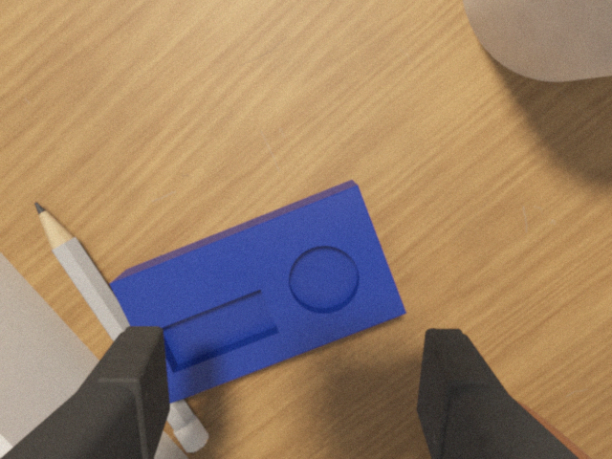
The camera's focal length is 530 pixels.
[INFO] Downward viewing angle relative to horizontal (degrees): 79 deg
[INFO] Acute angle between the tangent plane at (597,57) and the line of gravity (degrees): 1 deg
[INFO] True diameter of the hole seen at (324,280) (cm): 2.4 cm
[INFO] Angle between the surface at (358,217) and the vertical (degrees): 90 deg
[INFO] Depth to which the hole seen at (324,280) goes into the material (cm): 0.6 cm
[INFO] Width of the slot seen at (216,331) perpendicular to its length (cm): 1.7 cm
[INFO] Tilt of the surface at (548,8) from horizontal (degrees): 89 deg
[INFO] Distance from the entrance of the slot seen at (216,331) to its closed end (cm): 0.7 cm
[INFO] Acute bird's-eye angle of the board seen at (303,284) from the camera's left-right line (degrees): 22 deg
